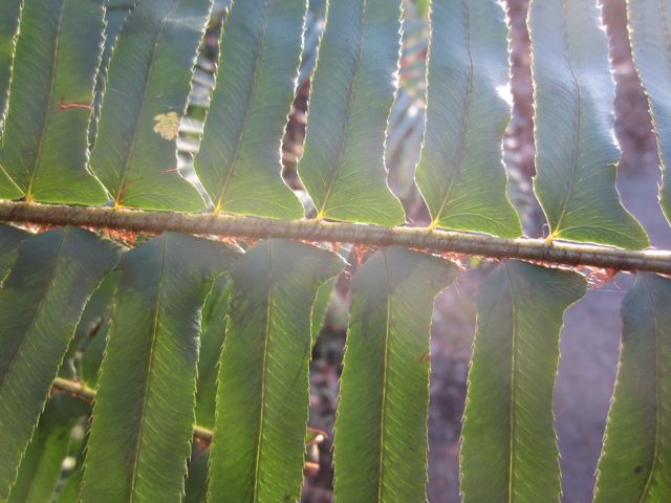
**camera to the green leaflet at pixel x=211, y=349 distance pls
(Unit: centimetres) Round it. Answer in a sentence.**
The green leaflet at pixel x=211, y=349 lies at roughly 15 cm from the camera.

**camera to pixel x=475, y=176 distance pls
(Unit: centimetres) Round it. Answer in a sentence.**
Pixel x=475, y=176 lies at roughly 14 cm from the camera.

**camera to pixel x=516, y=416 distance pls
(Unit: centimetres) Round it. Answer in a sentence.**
Pixel x=516, y=416 lies at roughly 13 cm from the camera.

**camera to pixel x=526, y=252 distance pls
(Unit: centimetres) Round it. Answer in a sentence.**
Pixel x=526, y=252 lies at roughly 14 cm from the camera.

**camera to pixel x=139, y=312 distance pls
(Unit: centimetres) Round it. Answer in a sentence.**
Pixel x=139, y=312 lies at roughly 13 cm from the camera.

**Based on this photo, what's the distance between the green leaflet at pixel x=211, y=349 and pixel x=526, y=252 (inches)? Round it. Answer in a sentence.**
Going straight from the green leaflet at pixel x=211, y=349 to pixel x=526, y=252 covers 2 in.

